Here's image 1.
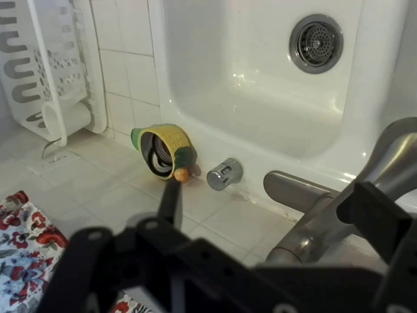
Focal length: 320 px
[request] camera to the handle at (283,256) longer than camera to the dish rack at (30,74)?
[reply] No.
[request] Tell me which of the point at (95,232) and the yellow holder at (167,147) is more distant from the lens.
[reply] yellow holder at (167,147)
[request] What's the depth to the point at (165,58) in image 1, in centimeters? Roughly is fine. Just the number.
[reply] 64
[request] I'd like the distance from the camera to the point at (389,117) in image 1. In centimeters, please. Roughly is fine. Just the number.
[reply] 48
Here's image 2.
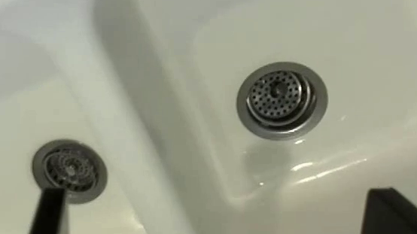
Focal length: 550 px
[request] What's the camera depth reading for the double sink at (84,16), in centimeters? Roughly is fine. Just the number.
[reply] 50
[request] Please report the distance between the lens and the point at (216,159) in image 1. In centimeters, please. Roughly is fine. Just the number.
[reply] 65
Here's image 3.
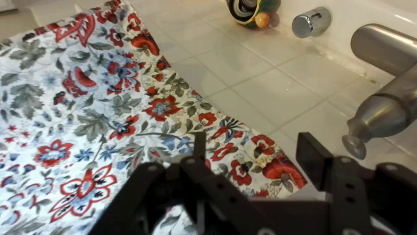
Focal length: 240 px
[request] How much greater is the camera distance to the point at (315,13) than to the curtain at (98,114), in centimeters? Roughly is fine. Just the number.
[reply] 13
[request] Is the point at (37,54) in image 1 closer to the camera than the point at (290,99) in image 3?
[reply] No.
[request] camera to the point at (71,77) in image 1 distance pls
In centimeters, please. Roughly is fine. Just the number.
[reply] 84
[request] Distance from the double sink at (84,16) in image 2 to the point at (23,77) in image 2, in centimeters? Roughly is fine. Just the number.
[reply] 27
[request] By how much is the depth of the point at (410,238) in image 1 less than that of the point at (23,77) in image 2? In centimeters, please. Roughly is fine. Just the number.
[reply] 62
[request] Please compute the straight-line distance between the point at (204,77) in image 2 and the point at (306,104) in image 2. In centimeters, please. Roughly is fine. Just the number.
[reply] 14
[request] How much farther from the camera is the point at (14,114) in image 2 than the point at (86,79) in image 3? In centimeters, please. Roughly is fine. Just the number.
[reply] 45
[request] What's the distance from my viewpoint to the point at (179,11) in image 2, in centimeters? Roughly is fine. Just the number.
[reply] 69
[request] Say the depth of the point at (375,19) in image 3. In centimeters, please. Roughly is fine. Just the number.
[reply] 39
